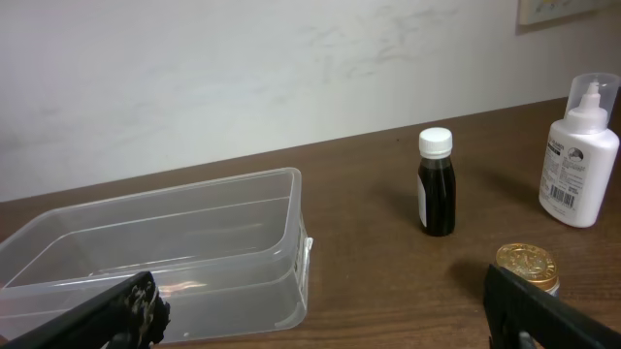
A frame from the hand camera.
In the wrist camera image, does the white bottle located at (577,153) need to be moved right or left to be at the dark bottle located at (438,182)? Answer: left
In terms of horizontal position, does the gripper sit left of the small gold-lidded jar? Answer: Yes
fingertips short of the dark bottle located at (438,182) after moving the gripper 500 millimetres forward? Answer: No
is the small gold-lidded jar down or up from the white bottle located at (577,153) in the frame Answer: down
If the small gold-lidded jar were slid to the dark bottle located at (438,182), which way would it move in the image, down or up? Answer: up
